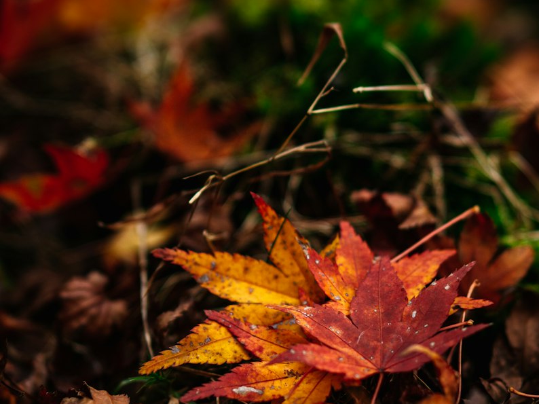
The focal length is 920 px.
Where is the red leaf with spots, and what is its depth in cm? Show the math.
Position in the image: (379, 326)
Opposite edges: (273, 359), (487, 324)
Apparent span = √((487 − 273)² + (359 − 324)²) = 217 px
Real span ≈ 6.1 cm
Distance from the camera = focal length × real span ÷ apparent span = 920 × 6.1 ÷ 217 = 25.9 cm
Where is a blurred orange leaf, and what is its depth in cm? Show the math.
Position in the image: (189, 123)
Opposite edges: (136, 102), (242, 149)
Apparent span = √((242 − 136)² + (149 − 102)²) = 116 px
Real span ≈ 4.3 cm
Distance from the camera = focal length × real span ÷ apparent span = 920 × 4.3 ÷ 116 = 34.1 cm
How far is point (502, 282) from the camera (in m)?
0.289
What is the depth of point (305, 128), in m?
0.343
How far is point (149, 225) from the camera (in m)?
0.337
